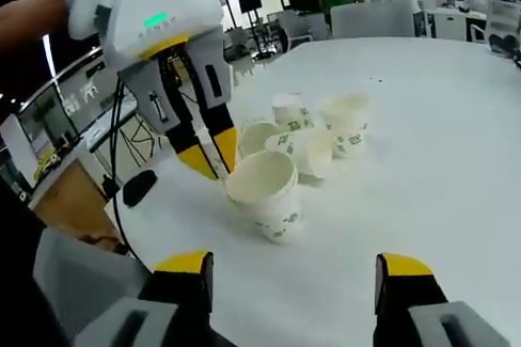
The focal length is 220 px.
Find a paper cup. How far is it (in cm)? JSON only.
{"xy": [309, 147], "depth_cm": 29.1}
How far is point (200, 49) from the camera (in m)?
0.144
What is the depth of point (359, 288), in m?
0.185
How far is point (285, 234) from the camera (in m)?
0.240
